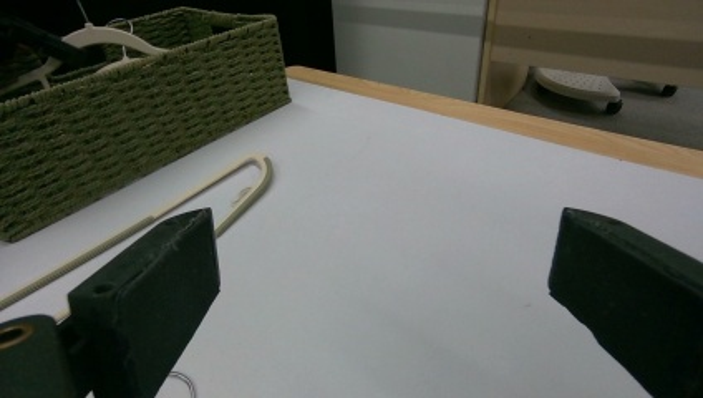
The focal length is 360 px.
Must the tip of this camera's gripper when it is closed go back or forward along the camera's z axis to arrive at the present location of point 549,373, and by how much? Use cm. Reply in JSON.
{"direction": "forward", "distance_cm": 9.4}

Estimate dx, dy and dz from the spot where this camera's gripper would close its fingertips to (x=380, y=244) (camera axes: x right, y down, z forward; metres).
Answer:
(0.016, 0.032, 0.188)

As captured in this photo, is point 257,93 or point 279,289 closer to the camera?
point 279,289

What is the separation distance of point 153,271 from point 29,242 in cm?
39.7

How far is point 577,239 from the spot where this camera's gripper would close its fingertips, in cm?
5.3

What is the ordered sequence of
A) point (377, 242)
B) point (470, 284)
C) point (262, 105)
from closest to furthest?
point (470, 284)
point (377, 242)
point (262, 105)

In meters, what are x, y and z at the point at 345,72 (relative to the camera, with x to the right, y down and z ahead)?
(-0.026, -0.636, 1.813)

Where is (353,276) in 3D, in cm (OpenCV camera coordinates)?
(0.2, 6.0, 27.7)

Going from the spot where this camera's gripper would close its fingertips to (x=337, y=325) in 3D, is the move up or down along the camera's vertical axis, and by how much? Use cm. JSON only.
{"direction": "down", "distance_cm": 8.0}

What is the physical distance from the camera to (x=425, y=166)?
0.382 metres

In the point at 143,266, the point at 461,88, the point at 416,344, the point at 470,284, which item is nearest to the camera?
the point at 143,266

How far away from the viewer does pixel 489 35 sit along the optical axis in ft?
4.499

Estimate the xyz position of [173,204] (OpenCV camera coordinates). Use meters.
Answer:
(-0.183, 0.006, 0.370)

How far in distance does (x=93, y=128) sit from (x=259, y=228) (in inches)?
8.22

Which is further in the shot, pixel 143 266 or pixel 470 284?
pixel 470 284

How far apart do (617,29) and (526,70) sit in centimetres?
72.1

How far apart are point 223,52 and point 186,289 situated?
1.428 ft

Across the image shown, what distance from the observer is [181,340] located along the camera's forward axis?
2.90 inches

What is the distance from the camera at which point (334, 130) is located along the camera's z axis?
467 mm

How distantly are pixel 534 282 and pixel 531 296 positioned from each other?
0.040ft

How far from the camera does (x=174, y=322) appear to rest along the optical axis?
0.071m

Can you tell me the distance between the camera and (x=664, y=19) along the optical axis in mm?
1044

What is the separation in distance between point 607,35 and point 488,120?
39.88 inches

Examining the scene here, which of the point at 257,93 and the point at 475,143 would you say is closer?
the point at 475,143

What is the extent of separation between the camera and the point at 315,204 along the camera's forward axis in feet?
1.150

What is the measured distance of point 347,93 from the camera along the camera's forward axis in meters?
0.557

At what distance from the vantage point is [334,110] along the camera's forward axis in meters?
0.512
